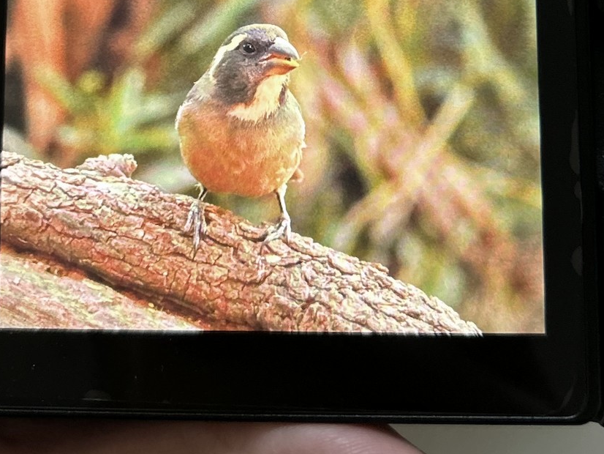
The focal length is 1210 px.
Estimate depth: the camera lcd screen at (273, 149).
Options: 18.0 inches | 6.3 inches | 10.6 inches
6.3 inches

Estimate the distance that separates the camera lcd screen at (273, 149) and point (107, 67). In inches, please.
1.0 inches.

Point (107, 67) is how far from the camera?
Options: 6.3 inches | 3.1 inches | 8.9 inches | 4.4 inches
6.3 inches

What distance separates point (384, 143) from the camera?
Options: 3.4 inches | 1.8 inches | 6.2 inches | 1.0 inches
6.2 inches

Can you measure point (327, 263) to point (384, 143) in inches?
0.7 inches.

